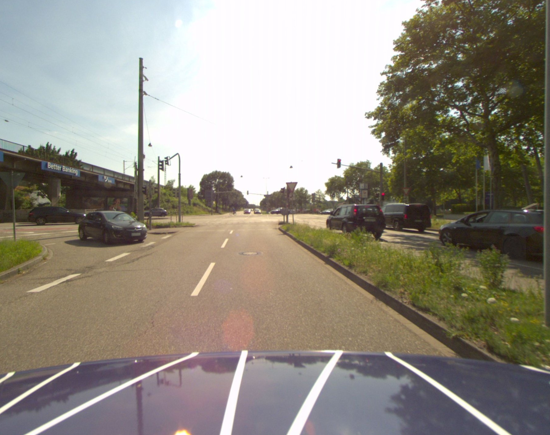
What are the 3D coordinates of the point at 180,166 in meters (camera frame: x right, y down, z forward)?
(-8.16, -4.27, 22.74)

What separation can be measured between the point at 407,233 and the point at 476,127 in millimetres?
7450

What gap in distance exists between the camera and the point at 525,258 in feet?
28.8

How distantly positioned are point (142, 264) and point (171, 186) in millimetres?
66354

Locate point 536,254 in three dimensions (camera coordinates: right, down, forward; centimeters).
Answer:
(695, 99, 847)

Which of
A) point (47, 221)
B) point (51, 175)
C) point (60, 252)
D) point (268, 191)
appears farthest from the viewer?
point (268, 191)

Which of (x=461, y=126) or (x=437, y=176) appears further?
(x=437, y=176)

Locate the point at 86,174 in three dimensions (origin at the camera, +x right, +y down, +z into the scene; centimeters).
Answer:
(-2641, -596, 3590)

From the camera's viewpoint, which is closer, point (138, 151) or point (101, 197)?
point (138, 151)

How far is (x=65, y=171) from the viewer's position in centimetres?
2966

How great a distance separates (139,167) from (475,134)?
24937mm

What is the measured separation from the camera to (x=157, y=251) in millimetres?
10391

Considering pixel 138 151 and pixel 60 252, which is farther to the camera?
pixel 138 151

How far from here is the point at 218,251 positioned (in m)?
10.6

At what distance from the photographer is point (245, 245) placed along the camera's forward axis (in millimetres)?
12136

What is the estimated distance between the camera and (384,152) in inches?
855

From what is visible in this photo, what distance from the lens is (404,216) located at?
64.2 feet

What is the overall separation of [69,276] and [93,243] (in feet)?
22.1

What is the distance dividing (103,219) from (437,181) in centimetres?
5667

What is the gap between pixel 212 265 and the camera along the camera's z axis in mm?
8028

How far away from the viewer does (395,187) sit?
170 feet

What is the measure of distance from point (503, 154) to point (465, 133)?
3429mm

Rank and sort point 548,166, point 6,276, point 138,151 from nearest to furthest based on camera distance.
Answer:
point 548,166 < point 6,276 < point 138,151
